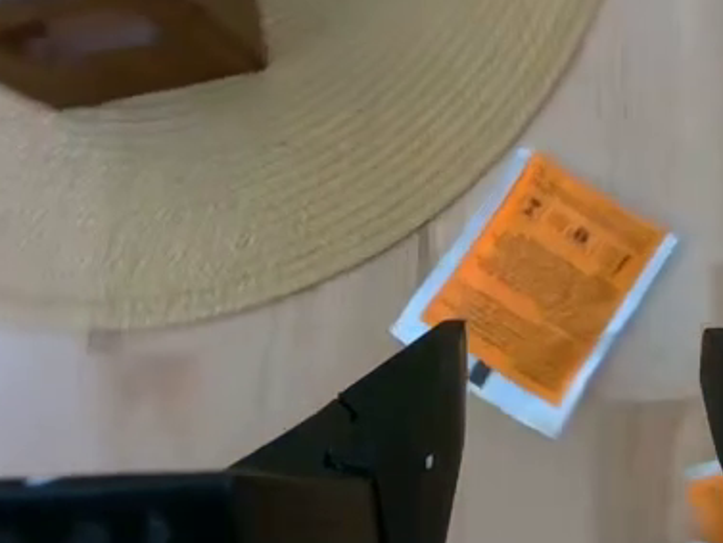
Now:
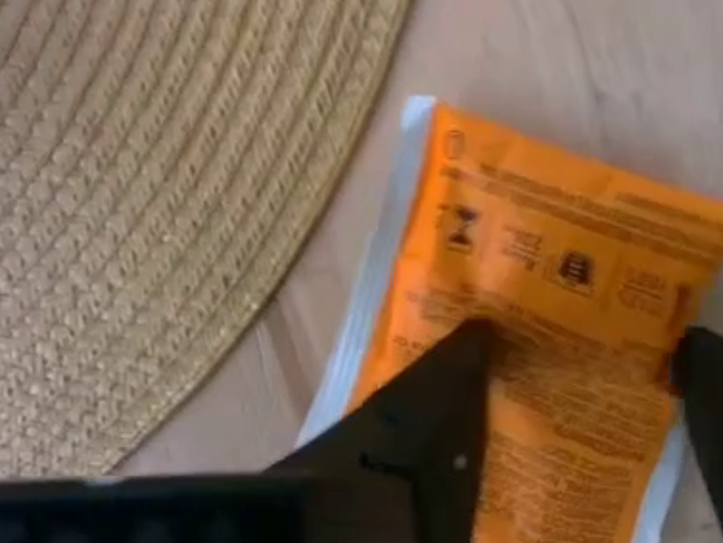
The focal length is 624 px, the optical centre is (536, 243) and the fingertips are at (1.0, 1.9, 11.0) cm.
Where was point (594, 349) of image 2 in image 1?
[578, 275]
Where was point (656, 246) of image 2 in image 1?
[619, 236]
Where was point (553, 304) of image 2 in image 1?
[564, 249]
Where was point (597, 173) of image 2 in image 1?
[600, 197]
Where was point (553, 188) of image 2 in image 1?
[579, 200]
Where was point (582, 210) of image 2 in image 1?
[589, 212]
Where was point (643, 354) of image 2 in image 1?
[599, 283]
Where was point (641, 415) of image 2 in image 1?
[589, 322]
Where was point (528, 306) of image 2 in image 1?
[551, 247]
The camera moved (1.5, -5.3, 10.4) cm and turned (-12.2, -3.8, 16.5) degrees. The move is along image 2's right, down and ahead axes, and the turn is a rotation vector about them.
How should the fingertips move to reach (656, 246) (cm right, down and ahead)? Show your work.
In image 1: (619, 236)
Lens distortion: small
Corrected for the turn = (619, 236) rotated by (12.2, 3.8, -16.5) degrees = (639, 71)
Disparity in y = 71 - 246 = -175 px
Pixels from centre = 71 - 243 = -172 px
Depth = (focal length * move down - pixels from centre * move ahead) / disparity = (624 * (-5.3) - (-172) * 10.4) / (-175) = (-3307.2 - (-1788.8)) / (-175) = -1518.4 / (-175) = 8.7 cm
Right of the camera = (x - centre x) * depth / focal length = (656 - 536) * 8.7 / 624 = 1.7 cm
Down from the camera = (y - centre y) * depth / focal length = (246 - 243) * 8.7 / 624 = 0.0 cm
Offset = (right, down, depth) - fingertips = (1.7, 0.0, 8.7) - (1.0, 1.9, 11.0) = (0.7, -1.9, -2.3) cm
Is that point where the fingertips would close? no
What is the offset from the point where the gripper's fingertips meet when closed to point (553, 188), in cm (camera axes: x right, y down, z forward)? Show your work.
In image 1: (579, 200)
Lens distortion: small
Corrected for the turn = (579, 200) rotated by (12.2, 3.8, -16.5) degrees = (589, 46)
Disparity in y = 46 - 188 = -142 px
Pixels from centre = 46 - 243 = -197 px
Depth = (focal length * move down - pixels from centre * move ahead) / disparity = (624 * (-5.3) - (-197) * 10.4) / (-142) = (-3307.2 - (-2048.8)) / (-142) = -1258.4 / (-142) = 8.9 cm
Right of the camera = (x - centre x) * depth / focal length = (553 - 536) * 8.9 / 624 = 0.2 cm
Down from the camera = (y - centre y) * depth / focal length = (188 - 243) * 8.9 / 624 = -0.8 cm
Offset = (right, down, depth) - fingertips = (0.2, -0.8, 8.9) - (1.0, 1.9, 11.0) = (-0.8, -2.7, -2.1) cm
Is that point where the fingertips would close? no
